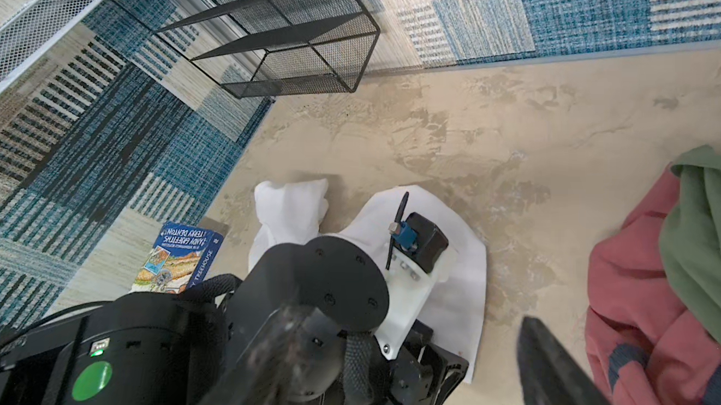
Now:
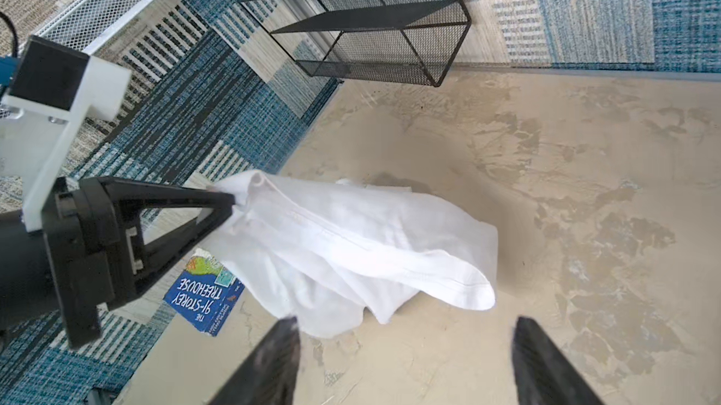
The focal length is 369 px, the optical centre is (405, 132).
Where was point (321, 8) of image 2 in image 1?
[243, 32]
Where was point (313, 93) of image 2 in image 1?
[246, 115]
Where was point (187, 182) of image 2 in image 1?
[117, 219]
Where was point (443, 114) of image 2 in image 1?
[366, 118]
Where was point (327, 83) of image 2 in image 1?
[259, 104]
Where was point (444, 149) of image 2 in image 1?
[367, 150]
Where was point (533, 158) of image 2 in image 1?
[442, 146]
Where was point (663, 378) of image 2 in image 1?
[544, 308]
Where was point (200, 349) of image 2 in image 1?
hidden
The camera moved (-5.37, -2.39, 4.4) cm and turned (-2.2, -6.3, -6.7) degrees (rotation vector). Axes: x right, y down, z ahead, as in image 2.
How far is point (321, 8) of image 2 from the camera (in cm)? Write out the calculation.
Same point in image 1: (243, 32)
Lens distortion: small, but non-square pixels can throw off triangulation
Depth ≈ 74.0 cm
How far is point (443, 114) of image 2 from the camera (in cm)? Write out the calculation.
Same point in image 1: (366, 118)
Lens distortion: small
With the camera's turn undone = (366, 118) rotated by (2.2, 6.3, 6.7) degrees = (409, 102)
Parallax in x = 409 − 443 = -34 px
Pixels from centre = 409 − 405 = 4 px
Depth = (focal length × move right − pixels from centre × move ahead) / parallax = (369 × (-5.37) − 4 × 4.4) / (-34) = (-1981.53 − 17.6) / (-34) = -1999.13 / (-34) = 58.8 cm
